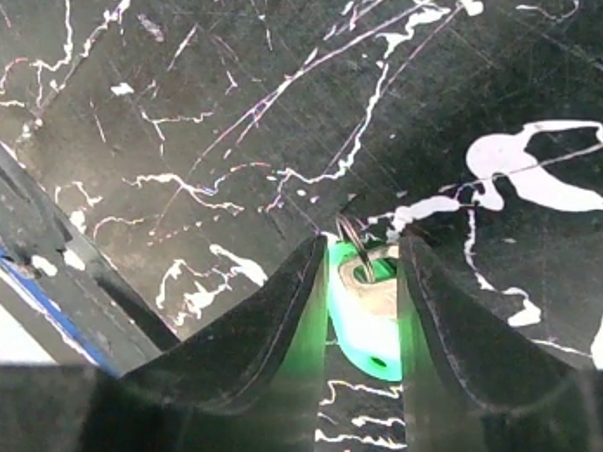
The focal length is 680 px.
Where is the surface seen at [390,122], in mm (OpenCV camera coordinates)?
(18, -21, 133)

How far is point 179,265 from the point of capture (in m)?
0.231

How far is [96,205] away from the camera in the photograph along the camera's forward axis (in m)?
0.239

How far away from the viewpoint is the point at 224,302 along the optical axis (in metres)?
0.228

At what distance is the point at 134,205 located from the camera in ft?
0.728

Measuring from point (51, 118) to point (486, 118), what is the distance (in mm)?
149

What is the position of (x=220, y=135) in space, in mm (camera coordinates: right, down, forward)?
(-20, -23, 170)

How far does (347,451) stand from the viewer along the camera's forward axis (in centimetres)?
24.8

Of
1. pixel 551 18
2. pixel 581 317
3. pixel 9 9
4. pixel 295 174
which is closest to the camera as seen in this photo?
pixel 551 18

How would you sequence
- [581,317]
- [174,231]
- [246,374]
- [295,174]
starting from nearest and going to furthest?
[246,374]
[581,317]
[295,174]
[174,231]

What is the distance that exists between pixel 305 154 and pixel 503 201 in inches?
1.87

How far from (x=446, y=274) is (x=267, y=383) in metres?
0.051

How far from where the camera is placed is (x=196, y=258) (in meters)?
0.220

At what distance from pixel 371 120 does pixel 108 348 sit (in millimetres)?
244

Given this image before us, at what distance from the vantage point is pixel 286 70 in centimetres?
14.1

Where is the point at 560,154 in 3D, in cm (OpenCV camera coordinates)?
(4.5, -1.2, 11.4)

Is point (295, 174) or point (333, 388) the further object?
point (333, 388)

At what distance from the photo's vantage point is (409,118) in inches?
5.09

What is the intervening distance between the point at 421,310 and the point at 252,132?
0.075m

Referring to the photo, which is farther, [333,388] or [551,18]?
[333,388]

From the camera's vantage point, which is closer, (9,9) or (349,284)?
(349,284)

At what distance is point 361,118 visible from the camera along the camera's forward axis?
137mm

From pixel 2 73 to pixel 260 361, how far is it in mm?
174
